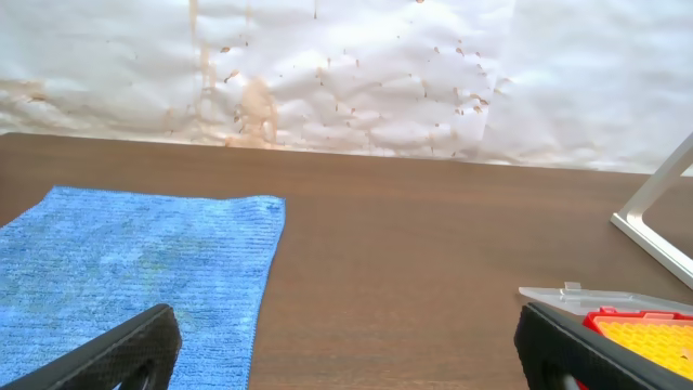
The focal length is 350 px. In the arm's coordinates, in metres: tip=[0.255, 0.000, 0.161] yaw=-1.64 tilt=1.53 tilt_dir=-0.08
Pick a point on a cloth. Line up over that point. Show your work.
Cloth: pixel (129, 270)
Spot straight below the gripper: below the image
Gap right in the image ≈ -0.201 m
Gap up in the image ≈ 0.180 m
Image right, in the arm's axes = (cos(yaw), sin(yaw)) = (cos(-1.64), sin(-1.64)) = (-0.069, -0.998)
Image up, in the arm's axes = (-sin(yaw), cos(yaw)) = (0.998, -0.069)
Move = gap right × image right + gap up × image up = -0.201 × (-0.069, -0.998) + 0.180 × (0.998, -0.069) = (0.194, 0.188) m
New position = tip + move = (0.255, 0.000) + (0.194, 0.188) = (0.449, 0.188) m
Distance to move = √(0.194² + 0.188²) = 0.270 m
Already lined up (within 0.02 m)? 0.270 ≥ 0.02, so no
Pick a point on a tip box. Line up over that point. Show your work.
Tip box: pixel (639, 338)
Spot straight below the gripper: below the image
Gap right in the image ≈ 0.213 m
Gap up in the image ≈ 0.111 m
Image right, in the arm's axes = (cos(yaw), sin(yaw)) = (cos(-1.64), sin(-1.64)) = (-0.069, -0.998)
Image up, in the arm's axes = (-sin(yaw), cos(yaw)) = (0.998, -0.069)
Move = gap right × image right + gap up × image up = 0.213 × (-0.069, -0.998) + 0.111 × (0.998, -0.069) = (0.096, -0.220) m
New position = tip + move = (0.255, 0.000) + (0.096, -0.220) = (0.351, -0.220) m
Distance to move = √(0.096² + (-0.220)²) = 0.240 m
Already lined up (within 0.02 m)? 0.240 ≥ 0.02, so no
